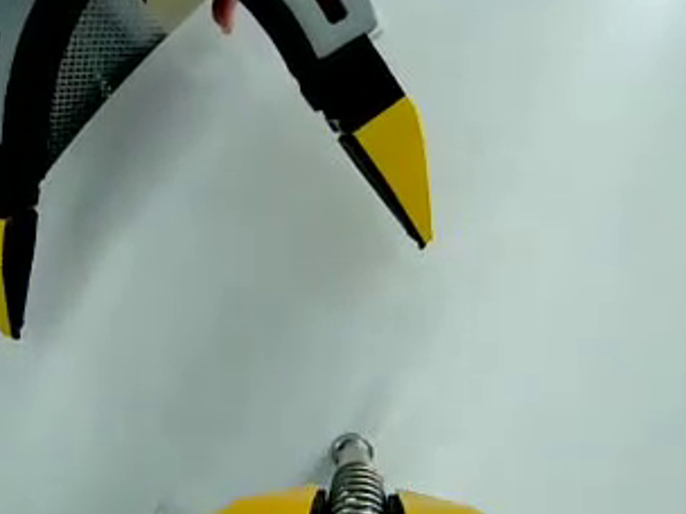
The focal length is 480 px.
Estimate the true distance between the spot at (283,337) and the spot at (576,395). 0.134 metres
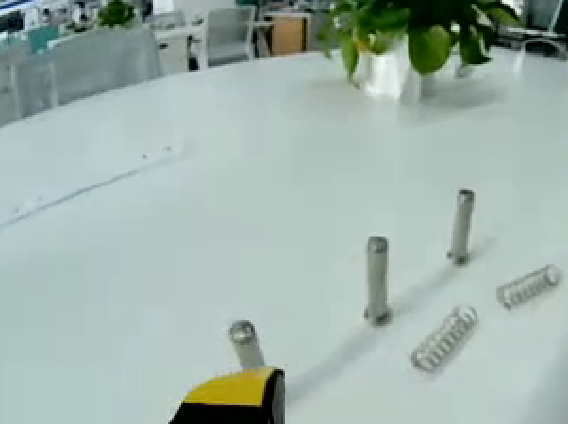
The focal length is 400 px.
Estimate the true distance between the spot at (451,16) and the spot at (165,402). 0.663 metres
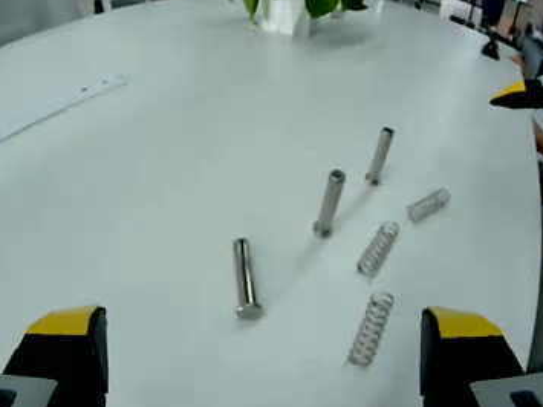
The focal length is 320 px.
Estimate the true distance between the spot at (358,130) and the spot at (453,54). 0.669 metres
